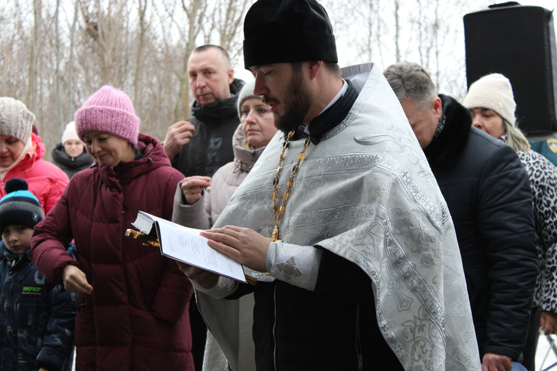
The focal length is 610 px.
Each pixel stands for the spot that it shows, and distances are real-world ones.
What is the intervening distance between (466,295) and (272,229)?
754 mm

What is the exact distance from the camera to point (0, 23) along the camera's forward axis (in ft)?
37.3

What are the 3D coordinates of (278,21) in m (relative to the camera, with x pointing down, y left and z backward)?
(-0.60, 0.00, -2.24)

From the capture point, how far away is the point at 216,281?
2342mm

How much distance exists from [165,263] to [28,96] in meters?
12.0

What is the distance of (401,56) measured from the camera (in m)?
19.4

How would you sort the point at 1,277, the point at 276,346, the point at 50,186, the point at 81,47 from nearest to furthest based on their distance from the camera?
the point at 276,346 < the point at 1,277 < the point at 50,186 < the point at 81,47

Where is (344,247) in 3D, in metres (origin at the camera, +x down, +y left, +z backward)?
(0.20, -0.21, -1.97)

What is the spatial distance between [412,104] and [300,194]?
1.23 m

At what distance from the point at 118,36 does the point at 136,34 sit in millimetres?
973

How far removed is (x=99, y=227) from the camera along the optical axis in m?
3.26

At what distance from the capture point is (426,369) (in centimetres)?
198

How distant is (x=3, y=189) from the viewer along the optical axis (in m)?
4.25

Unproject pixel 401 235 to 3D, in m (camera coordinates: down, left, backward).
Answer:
(0.16, -0.41, -2.02)

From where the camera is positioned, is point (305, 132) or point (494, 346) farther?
point (494, 346)

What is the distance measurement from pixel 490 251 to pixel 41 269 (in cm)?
229

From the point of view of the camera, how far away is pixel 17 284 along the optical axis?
3512 mm

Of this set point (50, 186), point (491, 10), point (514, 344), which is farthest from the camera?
point (491, 10)

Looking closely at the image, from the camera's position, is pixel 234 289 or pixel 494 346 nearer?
pixel 234 289

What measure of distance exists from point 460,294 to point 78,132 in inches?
90.0

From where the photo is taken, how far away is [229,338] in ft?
8.64

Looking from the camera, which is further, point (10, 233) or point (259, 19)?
point (10, 233)

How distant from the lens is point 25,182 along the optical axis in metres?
3.92
